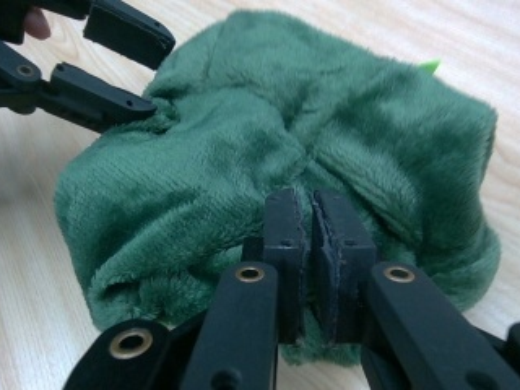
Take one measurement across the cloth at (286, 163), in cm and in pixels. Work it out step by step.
Actual size ≈ 14.4 cm
Opposite edges: (60, 176), (492, 153)
Size in the image = √((492 − 60)² + (176 − 153)²) = 433 px
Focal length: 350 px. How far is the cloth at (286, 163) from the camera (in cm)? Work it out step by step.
Depth = focal length × actual size / size in the image = 350 × 14.4 / 433 = 11.6 cm
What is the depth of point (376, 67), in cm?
13.9
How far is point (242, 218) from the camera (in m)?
0.096
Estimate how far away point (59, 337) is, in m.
0.168
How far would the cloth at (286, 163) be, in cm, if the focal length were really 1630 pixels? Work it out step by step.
Depth = focal length × actual size / size in the image = 1630 × 14.4 / 433 = 54.2 cm
